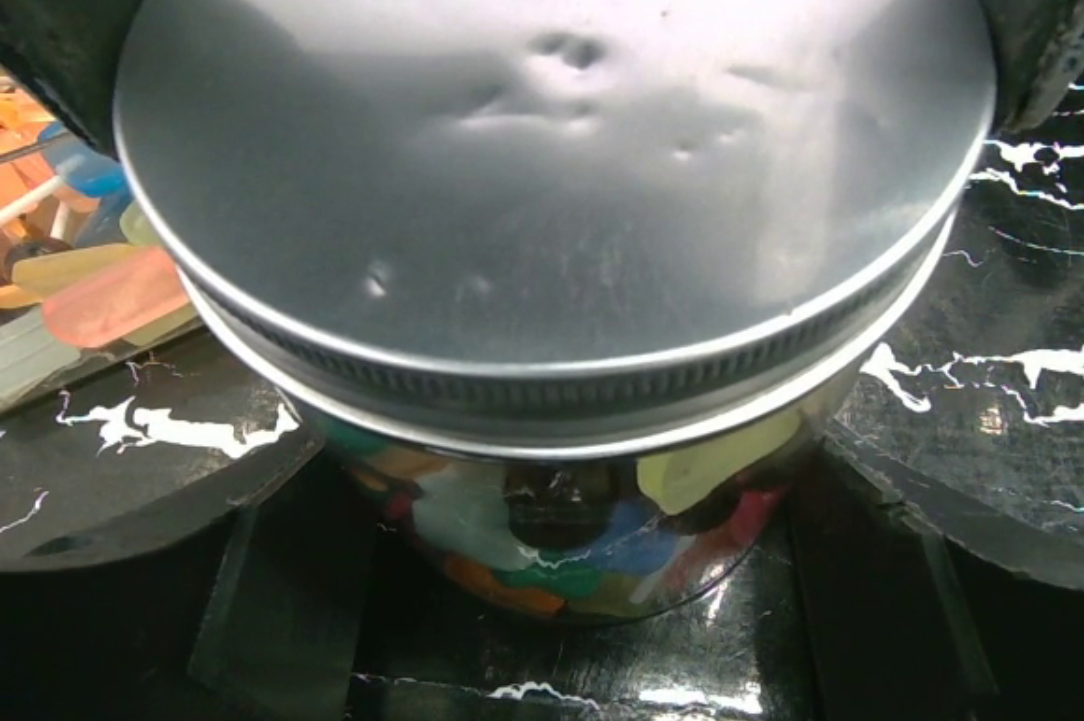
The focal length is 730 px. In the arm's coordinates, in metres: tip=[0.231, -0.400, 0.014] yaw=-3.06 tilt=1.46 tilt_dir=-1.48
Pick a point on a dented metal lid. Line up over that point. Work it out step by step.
Dented metal lid: at (561, 120)
Spot straight below the gripper: (591, 426)
Gap right in the picture: about 0.002 m
Gap up in the picture: about -0.019 m (measured parallel to the ground, though from here the point appears above the landing spot)
Picture right, in the arm's axes = (cos(yaw), sin(yaw)) = (cos(-3.06), sin(-3.06)) = (-0.997, -0.082)
Picture up, in the arm's axes = (-sin(yaw), cos(yaw)) = (0.082, -0.997)
Move = gap right * picture right + gap up * picture up = 0.002 * (-0.997, -0.082) + (-0.019) * (0.082, -0.997) = (-0.004, 0.019) m
Target = tip + move = (0.231, -0.400) + (-0.004, 0.019) = (0.227, -0.381) m
Distance to move = sqrt((-0.004)^2 + 0.019^2) = 0.019 m
Lined up already (within 0.02 m)? 0.019 < 0.02, so yes
